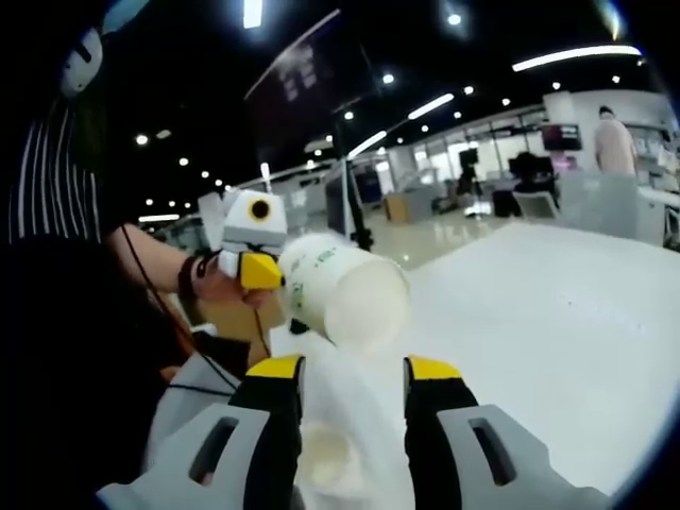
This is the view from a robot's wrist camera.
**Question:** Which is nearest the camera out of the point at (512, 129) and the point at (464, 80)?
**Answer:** the point at (464, 80)

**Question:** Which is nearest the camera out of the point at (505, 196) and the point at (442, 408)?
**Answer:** the point at (442, 408)

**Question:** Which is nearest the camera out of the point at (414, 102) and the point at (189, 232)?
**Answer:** the point at (414, 102)

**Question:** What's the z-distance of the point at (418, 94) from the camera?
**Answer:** roughly 11.1 ft

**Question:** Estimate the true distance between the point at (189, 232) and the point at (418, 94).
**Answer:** roughly 20.8 ft

